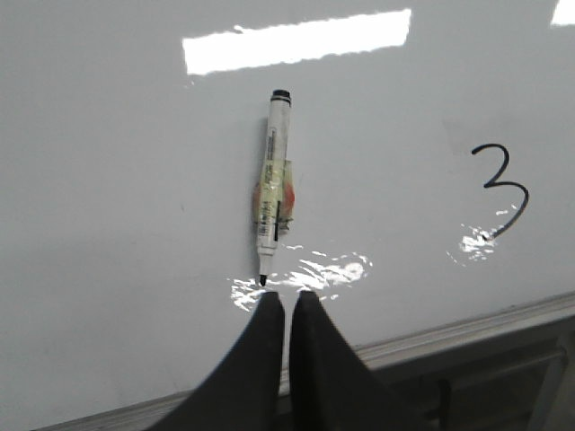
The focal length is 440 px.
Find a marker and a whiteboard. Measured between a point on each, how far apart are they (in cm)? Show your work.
Marker: at (280, 103), depth ≈ 30.6 cm
Whiteboard: at (130, 156), depth ≈ 31.3 cm
Gap across the image ≈ 11.2 cm
Depth gap = 31.3 - 30.6 = 0.7 cm
Total distance = √(gap across the image² + depth gap²) = √(11.2² + 0.7²) = 11.2 cm
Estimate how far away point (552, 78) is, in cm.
39.0
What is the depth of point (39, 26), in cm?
31.3
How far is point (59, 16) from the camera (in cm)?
31.7
